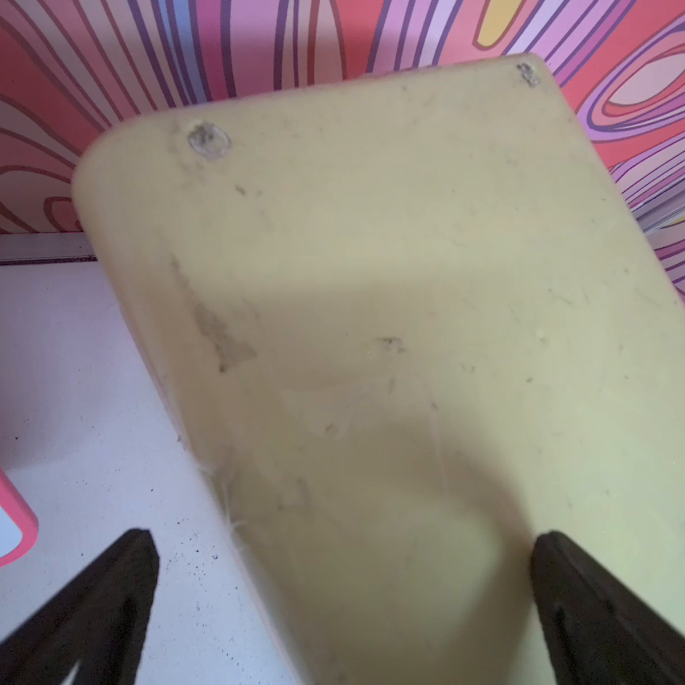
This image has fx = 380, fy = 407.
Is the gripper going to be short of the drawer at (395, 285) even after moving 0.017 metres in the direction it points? Yes
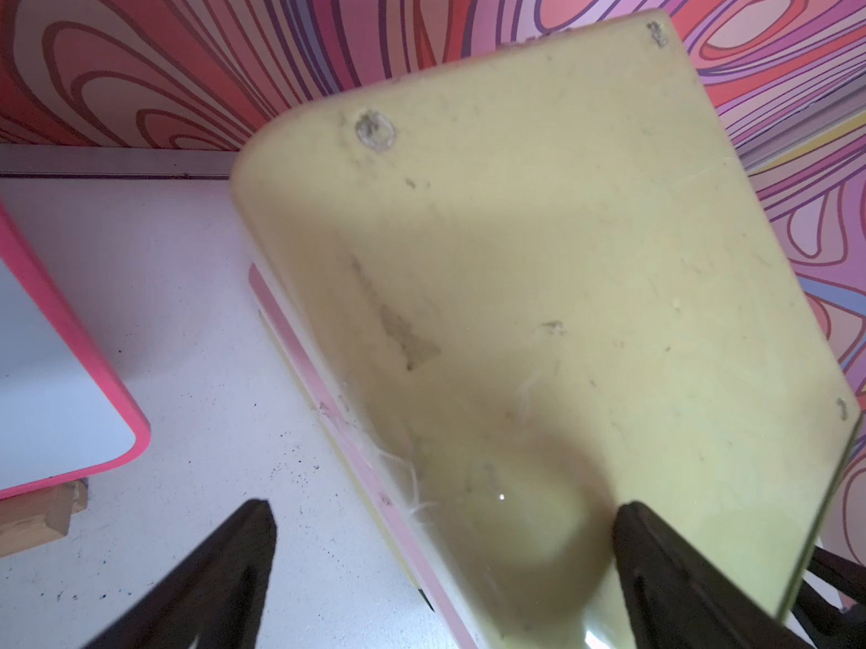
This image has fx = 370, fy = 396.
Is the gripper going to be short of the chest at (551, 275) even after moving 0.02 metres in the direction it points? Yes
